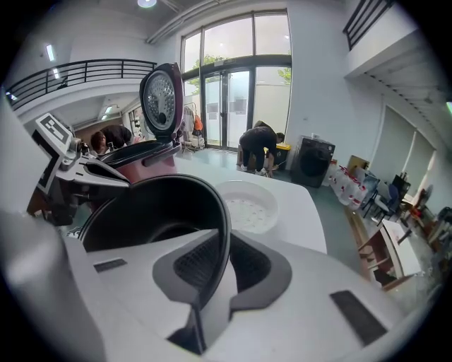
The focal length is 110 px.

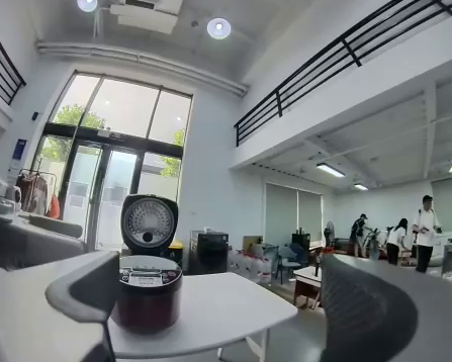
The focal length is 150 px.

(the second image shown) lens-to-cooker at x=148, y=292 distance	30 cm.
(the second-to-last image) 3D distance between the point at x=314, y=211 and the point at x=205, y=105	371 cm.
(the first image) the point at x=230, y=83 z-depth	233 cm.
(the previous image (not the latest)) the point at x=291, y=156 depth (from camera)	212 cm.
